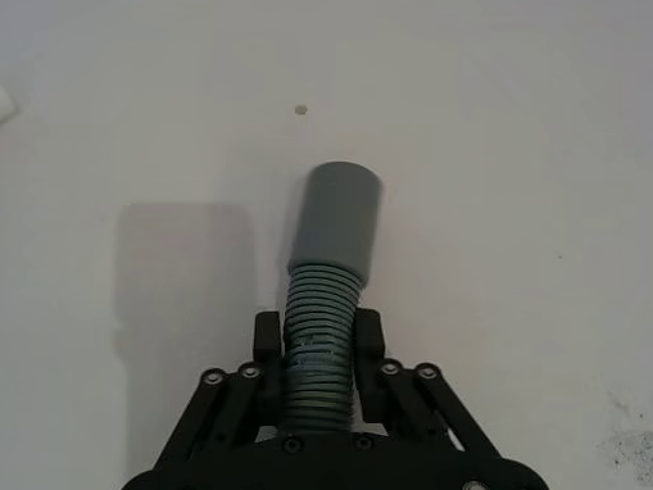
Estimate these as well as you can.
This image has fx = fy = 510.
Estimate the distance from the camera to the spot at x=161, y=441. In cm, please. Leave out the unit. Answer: 16
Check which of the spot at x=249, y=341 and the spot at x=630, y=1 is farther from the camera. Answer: spot at x=630, y=1
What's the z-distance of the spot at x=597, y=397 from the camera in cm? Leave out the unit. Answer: 18
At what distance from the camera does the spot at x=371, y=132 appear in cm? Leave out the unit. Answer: 23
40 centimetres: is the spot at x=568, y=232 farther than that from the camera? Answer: No
